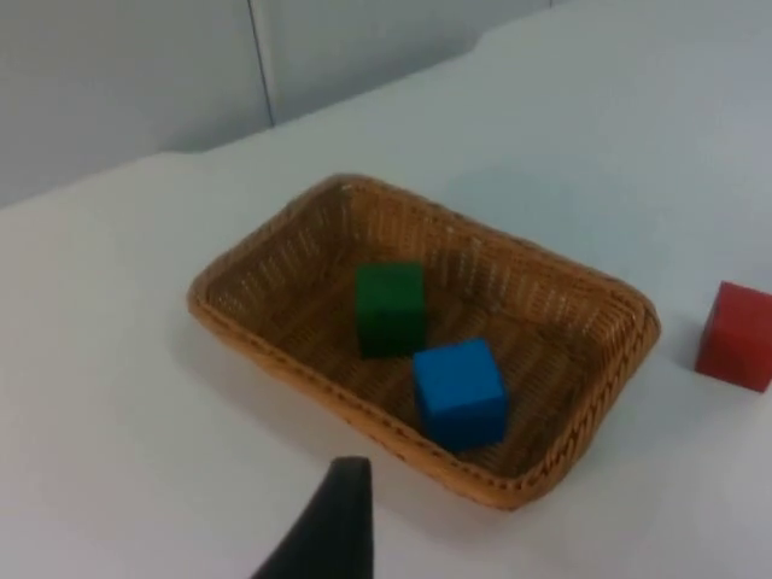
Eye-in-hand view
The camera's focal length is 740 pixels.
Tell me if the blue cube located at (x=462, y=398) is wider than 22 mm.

Yes

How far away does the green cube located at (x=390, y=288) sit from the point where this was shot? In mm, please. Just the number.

528

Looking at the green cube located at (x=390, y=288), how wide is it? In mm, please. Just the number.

47

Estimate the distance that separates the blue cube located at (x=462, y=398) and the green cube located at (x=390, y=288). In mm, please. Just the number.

109

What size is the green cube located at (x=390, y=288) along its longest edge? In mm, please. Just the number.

68

